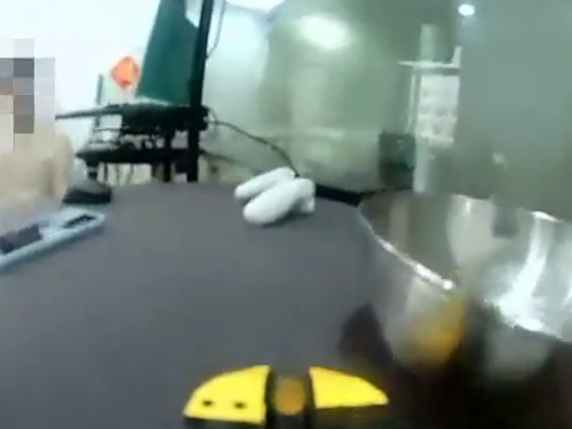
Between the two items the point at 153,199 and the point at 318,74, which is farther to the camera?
the point at 318,74

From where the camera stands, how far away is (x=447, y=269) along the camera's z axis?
17.4cm

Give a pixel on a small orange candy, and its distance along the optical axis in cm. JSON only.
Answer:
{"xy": [287, 394], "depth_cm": 10.5}

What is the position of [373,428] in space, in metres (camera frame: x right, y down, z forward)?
(0.022, 0.053, 0.063)

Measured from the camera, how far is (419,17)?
0.480 m

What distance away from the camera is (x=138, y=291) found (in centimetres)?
21.2

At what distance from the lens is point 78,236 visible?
29.3cm

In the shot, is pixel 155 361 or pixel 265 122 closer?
pixel 155 361

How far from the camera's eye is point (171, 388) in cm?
12.9

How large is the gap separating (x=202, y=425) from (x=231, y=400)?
0.016 meters

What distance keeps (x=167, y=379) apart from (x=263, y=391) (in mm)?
76

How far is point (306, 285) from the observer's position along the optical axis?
25.2cm

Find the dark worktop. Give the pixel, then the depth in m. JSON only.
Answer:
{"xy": [98, 310], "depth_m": 0.179}

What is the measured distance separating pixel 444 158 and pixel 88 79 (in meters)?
3.859

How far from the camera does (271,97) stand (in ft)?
3.285

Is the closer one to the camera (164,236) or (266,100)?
(164,236)

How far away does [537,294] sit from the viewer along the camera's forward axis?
14.9 cm

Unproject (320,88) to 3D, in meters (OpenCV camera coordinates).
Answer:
(0.089, -0.333, 0.774)

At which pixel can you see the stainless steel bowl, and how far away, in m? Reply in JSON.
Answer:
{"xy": [531, 310], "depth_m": 0.145}

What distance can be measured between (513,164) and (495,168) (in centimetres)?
3.4
